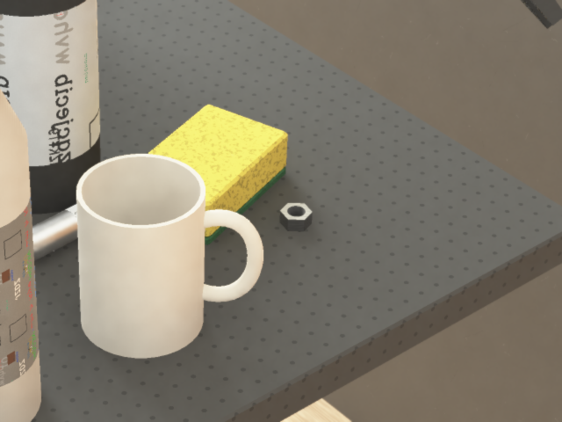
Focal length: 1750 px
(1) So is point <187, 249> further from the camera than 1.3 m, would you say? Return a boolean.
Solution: False
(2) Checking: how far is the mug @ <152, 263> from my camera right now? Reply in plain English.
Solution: The scene depth at the mug @ <152, 263> is 1.05 m.
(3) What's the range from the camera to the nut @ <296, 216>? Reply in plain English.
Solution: The image puts the nut @ <296, 216> at a depth of 1.21 m.
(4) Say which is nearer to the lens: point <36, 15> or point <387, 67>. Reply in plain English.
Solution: Between point <36, 15> and point <387, 67>, the one that comes first in depth is point <36, 15>.
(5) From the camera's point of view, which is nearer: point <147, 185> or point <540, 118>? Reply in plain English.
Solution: Of point <147, 185> and point <540, 118>, the shallower in depth is point <147, 185>.
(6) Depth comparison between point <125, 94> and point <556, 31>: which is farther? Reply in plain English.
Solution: Depth comparison of point <125, 94> and point <556, 31>: the farther is point <556, 31>.
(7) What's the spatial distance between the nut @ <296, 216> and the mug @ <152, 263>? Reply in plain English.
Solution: Straight-line distance, the nut @ <296, 216> to the mug @ <152, 263>: 0.19 m.
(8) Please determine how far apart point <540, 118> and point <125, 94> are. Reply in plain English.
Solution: The distance of point <540, 118> from point <125, 94> is about 0.55 m.
